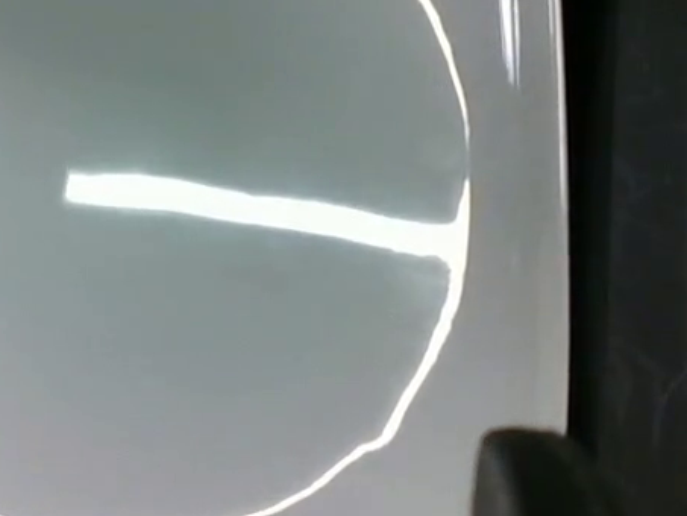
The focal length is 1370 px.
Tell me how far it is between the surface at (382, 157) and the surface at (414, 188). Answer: Straight line: 1.2cm.
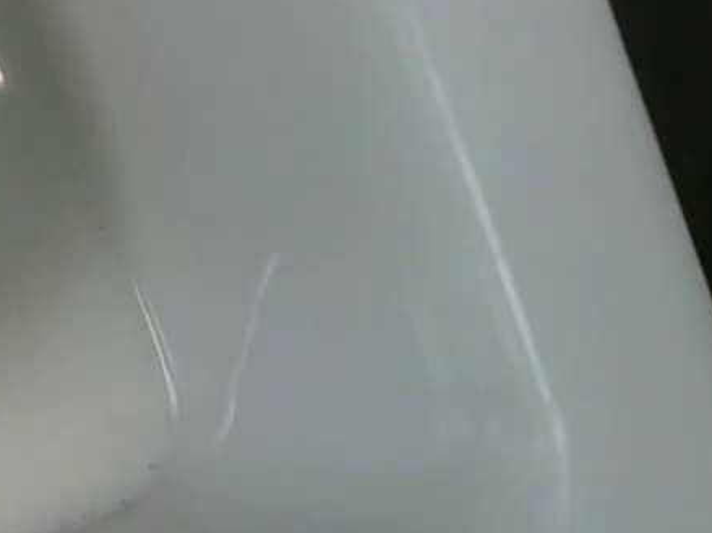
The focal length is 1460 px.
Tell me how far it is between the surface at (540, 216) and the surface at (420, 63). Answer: Straight line: 1.7cm.
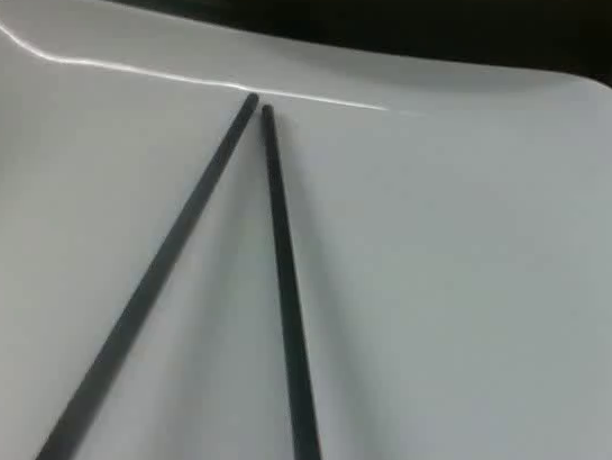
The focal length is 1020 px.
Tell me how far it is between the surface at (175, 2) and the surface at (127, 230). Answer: Straight line: 13.4cm.
